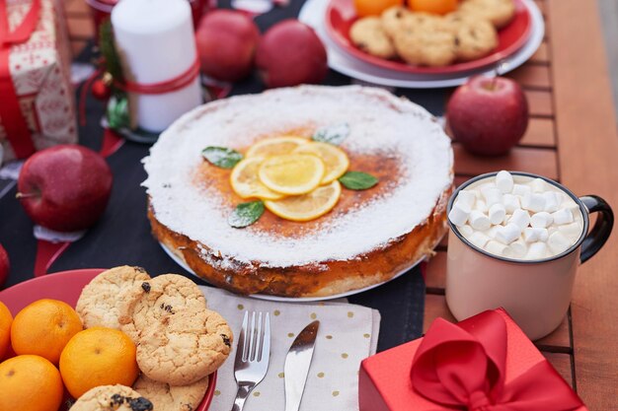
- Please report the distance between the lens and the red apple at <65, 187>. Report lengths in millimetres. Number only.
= 902
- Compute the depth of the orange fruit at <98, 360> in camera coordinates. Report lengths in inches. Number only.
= 28.4
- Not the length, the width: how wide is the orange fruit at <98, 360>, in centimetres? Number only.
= 5.1
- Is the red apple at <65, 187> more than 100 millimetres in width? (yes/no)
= no
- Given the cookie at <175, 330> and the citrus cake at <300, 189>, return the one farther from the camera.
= citrus cake
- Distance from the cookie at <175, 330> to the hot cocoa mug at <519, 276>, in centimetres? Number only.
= 24.0
